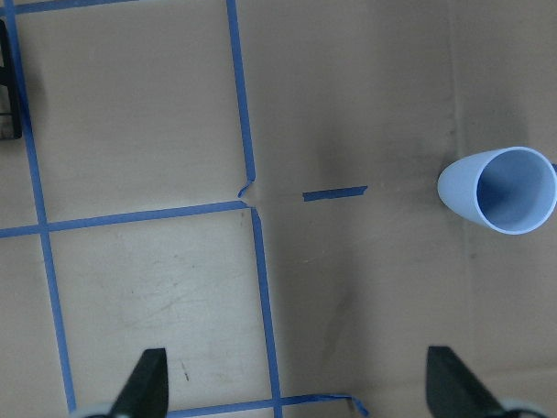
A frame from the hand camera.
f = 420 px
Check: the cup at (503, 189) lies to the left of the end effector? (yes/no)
no
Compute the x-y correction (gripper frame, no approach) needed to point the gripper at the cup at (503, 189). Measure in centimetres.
Go 24.0 centimetres right and 3.8 centimetres up.
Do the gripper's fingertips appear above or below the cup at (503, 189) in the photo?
In the photo, the gripper's fingertips are below the cup at (503, 189).
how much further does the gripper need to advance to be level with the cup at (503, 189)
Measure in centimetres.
29.5 centimetres ahead.
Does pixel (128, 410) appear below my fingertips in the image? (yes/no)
Yes.
